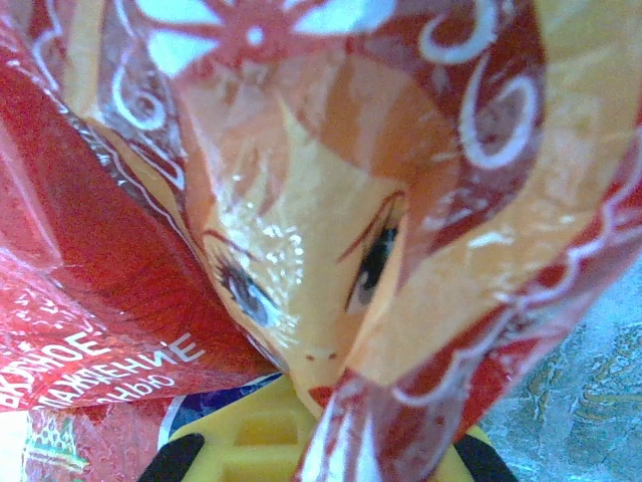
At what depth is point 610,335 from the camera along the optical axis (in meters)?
0.092

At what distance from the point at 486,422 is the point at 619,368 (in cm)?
3.8

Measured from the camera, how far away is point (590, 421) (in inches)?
3.96

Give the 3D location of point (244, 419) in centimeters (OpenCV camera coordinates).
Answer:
(-1.4, 3.2, 7.0)

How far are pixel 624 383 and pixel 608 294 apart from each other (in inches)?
0.94

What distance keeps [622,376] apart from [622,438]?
19 mm

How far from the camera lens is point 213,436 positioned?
0.063 metres

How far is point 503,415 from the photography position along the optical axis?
0.360 feet

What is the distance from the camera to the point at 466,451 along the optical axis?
0.058 m

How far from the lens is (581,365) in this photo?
0.318 ft

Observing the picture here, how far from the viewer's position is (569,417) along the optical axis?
102mm

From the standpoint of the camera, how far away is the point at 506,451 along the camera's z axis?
0.371ft

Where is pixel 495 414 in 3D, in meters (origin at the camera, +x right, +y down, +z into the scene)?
(0.049, 0.049, 0.111)

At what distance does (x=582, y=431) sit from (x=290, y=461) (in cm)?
8.8
